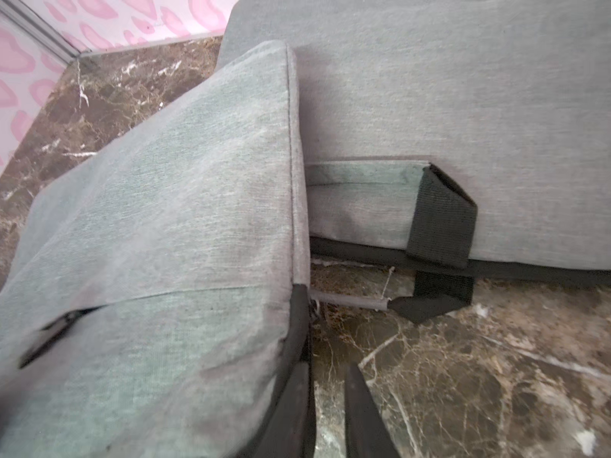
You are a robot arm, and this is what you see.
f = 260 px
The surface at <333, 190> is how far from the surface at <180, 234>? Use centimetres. 10.9 centimetres or so.
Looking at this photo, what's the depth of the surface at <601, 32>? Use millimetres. Around 161 millimetres.
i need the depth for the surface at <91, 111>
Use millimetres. Approximately 460 millimetres.
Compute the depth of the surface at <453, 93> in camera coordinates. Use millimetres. It's about 188 millimetres away.
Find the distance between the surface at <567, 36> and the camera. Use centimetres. It's roughly 16.8 centimetres from the lens.
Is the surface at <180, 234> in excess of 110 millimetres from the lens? yes
